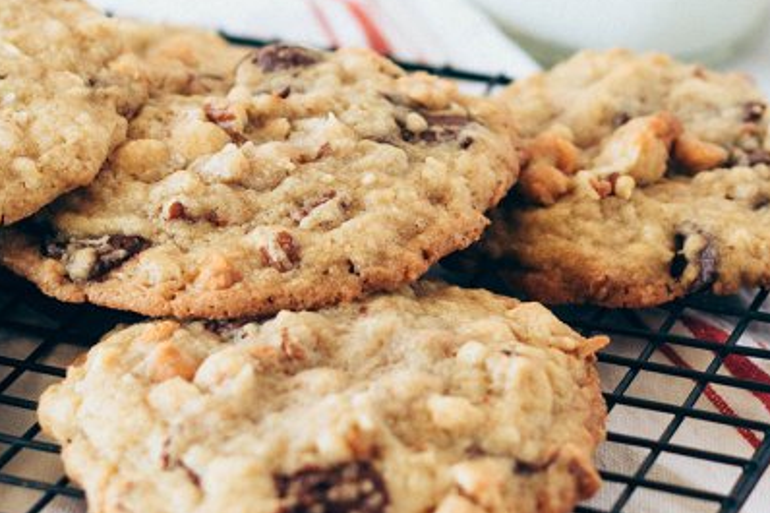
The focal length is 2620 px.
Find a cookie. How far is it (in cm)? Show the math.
Pixel: (337, 432)
Endpoints: (62, 448), (600, 421)
Size in the image = √((600 − 62)² + (448 − 421)²) = 539 px
True size ≈ 8.7 cm
Distance from the camera = focal length × true size ÷ size in the image = 2620 × 8.7 ÷ 539 = 42.3 cm
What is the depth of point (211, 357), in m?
0.437
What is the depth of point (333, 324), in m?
0.450
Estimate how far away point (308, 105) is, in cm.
49.8
